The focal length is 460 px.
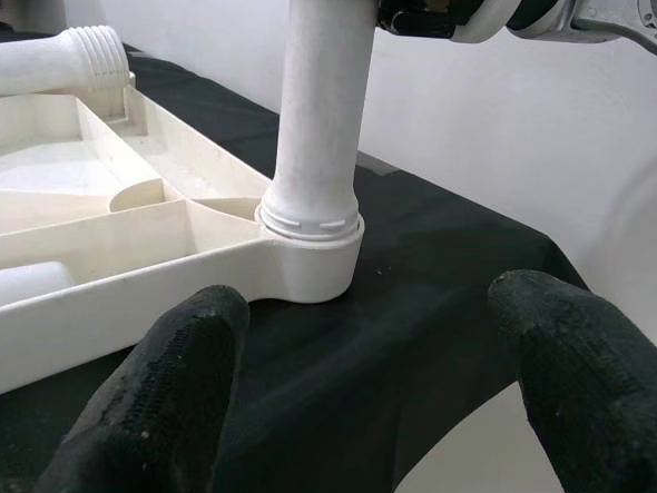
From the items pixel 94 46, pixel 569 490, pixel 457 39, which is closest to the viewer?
pixel 569 490

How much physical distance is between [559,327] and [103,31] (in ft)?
1.427

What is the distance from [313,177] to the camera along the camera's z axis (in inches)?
8.71

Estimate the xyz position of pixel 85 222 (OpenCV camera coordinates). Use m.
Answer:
(-0.114, -0.012, 0.218)

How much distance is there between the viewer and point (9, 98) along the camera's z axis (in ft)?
1.171

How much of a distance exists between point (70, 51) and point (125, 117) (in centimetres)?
7.2

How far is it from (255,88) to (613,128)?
1.421 feet

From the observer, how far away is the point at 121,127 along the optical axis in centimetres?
43.2

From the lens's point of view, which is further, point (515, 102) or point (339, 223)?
point (515, 102)

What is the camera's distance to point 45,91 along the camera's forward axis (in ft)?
1.242

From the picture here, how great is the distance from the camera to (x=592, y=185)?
0.377 metres

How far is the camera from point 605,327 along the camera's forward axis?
6.9 centimetres

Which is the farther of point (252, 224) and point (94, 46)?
point (94, 46)

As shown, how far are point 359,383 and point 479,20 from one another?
0.561 ft

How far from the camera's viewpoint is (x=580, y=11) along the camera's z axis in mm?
209

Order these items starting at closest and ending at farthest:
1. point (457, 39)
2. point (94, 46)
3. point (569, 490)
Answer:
point (569, 490)
point (457, 39)
point (94, 46)

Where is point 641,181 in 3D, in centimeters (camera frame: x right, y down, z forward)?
(24.9, -5.1, 35.4)

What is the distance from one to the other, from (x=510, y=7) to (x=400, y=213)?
0.190 meters

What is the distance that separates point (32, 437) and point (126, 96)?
13.47 inches

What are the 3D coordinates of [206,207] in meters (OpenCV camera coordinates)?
(-0.064, -0.021, 0.244)

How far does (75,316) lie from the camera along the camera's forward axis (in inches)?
7.12

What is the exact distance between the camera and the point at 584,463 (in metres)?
0.065
